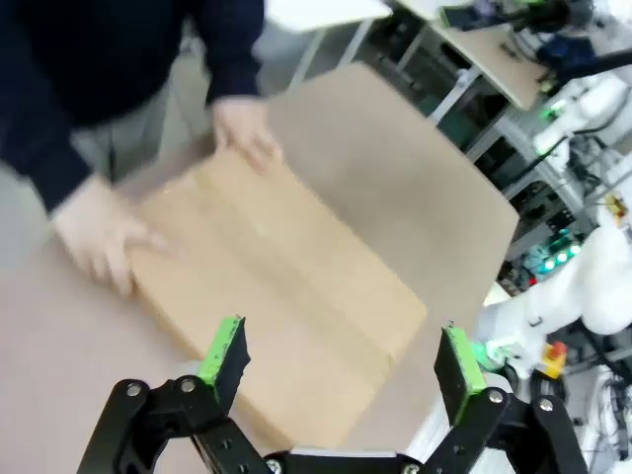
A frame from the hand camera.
Between the surface at (66, 172) and the box at pixel (277, 286), the distance is 278 mm.
The range from the camera to the box at pixel (277, 286) is 409 mm.
From the lens, the surface at (451, 267) is about 661 mm away.
Seen from the camera, the surface at (388, 128) lies at a depth of 788 mm.
From the viewpoint of this photo, the surface at (592, 305) is 492 mm away.
The distance between the lens and the surface at (66, 172) is 323 mm.
The distance from the camera to the surface at (286, 338) is 384 mm.
Looking through the camera, the surface at (381, 265) is about 475 mm away.
